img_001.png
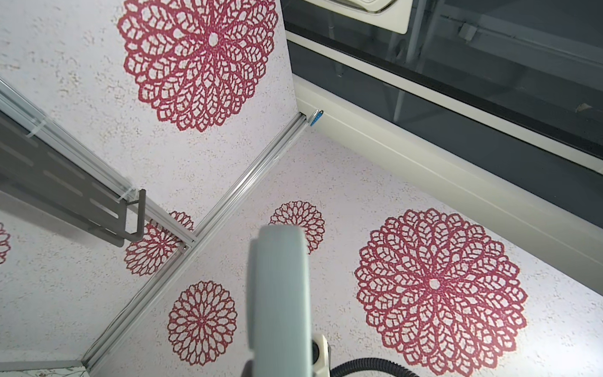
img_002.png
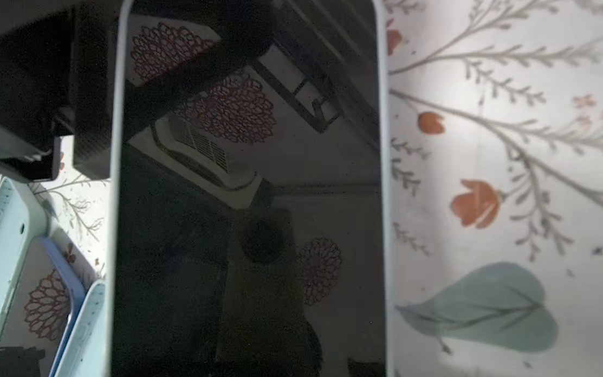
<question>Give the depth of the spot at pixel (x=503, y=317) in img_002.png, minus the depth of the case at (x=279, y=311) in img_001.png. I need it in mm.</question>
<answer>36 mm</answer>
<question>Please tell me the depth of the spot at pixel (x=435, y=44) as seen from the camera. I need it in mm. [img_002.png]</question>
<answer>around 115 mm</answer>
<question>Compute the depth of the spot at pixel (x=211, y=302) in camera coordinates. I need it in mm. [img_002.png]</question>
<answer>around 87 mm</answer>
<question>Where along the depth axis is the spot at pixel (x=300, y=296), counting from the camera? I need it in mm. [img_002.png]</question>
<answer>around 89 mm</answer>
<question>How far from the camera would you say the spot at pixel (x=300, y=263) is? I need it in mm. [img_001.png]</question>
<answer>around 64 mm</answer>
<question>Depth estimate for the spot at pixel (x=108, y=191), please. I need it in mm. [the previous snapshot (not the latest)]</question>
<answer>around 534 mm</answer>
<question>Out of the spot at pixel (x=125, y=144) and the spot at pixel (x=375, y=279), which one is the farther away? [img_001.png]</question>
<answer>the spot at pixel (x=375, y=279)</answer>
